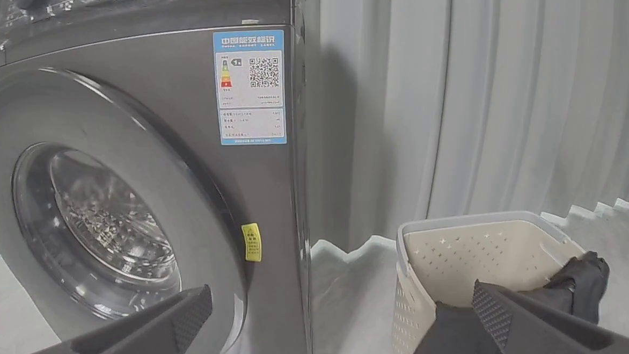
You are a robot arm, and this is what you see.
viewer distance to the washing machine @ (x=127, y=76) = 239mm.
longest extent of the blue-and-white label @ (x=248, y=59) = 109mm.
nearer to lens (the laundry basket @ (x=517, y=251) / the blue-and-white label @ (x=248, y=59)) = The blue-and-white label.
